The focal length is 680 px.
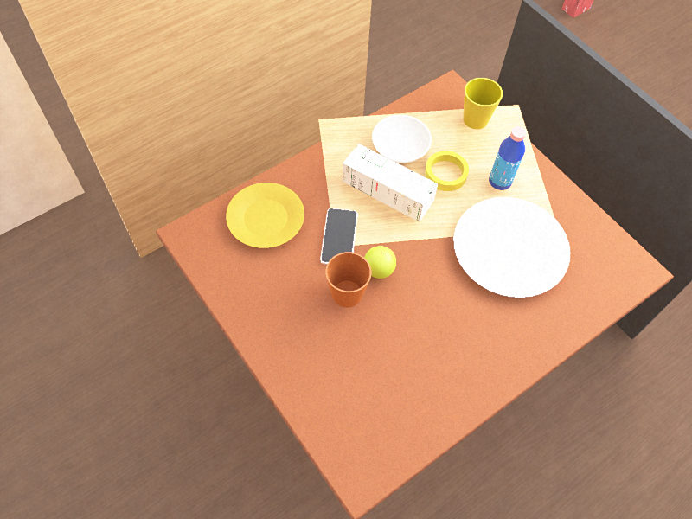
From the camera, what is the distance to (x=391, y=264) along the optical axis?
1410 millimetres

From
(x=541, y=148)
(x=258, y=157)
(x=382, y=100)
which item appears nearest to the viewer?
(x=541, y=148)

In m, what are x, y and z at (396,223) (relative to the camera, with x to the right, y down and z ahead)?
(0.113, -0.080, 1.521)

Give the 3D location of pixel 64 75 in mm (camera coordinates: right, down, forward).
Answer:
(-617, -403, 1497)

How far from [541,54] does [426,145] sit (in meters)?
0.451

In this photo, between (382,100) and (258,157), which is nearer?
(258,157)

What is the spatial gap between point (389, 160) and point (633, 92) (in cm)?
60.2

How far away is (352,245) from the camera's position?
4.856 feet

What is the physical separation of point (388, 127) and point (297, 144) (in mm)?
659

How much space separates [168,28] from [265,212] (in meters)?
0.488

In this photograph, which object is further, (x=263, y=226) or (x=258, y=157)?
(x=258, y=157)

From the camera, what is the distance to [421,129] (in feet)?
5.338

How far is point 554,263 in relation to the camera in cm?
146.7

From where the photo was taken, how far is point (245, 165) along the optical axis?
2.151m

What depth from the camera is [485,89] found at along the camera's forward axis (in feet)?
5.362

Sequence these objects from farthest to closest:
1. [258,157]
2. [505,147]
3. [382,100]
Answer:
[382,100] > [258,157] > [505,147]

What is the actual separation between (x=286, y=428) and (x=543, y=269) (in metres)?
0.874

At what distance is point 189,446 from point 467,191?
40.62 inches

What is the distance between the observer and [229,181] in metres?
2.162

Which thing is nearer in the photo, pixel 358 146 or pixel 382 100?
pixel 358 146

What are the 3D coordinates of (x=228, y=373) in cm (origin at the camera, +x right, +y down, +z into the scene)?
(-34.3, 33.2, 199.6)

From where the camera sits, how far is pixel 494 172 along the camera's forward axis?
1543 mm

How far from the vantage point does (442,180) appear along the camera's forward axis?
5.096 ft
